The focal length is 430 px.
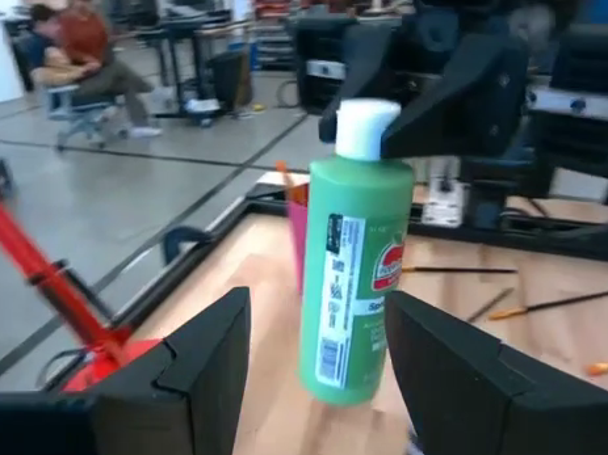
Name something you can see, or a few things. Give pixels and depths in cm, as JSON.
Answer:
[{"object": "green paint bottle", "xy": [355, 273], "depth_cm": 19.8}]

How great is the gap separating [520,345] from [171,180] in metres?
2.852

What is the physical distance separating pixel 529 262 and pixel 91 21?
3.720m

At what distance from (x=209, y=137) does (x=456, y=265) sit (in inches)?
136.92

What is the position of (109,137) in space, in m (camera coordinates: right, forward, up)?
(-1.757, 3.737, 0.816)

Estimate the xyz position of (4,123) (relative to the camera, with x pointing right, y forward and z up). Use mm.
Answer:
(-3227, 4370, 1117)

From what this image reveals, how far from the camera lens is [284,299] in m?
0.516

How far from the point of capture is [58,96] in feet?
10.917

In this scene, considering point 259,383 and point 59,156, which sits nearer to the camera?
point 259,383

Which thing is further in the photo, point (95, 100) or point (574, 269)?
point (95, 100)

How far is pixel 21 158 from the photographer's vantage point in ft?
11.482

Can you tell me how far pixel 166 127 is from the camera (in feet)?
13.304

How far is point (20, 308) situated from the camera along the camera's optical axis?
1791mm

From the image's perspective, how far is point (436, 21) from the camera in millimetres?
231

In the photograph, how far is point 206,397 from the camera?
6.6 cm

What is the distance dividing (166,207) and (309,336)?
2543 millimetres

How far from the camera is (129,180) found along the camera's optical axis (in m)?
3.026

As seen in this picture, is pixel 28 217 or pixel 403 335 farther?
pixel 28 217
